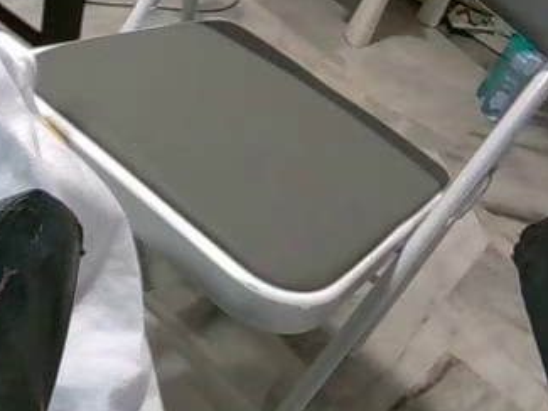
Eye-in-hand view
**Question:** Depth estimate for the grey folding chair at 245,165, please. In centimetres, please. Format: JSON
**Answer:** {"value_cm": 66}

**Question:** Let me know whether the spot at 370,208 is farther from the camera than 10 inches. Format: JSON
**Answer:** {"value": true}

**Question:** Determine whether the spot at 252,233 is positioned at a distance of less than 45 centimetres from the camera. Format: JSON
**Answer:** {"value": false}

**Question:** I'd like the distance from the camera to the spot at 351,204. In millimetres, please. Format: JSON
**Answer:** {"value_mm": 685}

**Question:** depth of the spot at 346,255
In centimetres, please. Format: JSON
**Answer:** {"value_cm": 62}

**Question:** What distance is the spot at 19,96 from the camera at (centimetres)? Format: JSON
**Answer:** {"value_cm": 18}

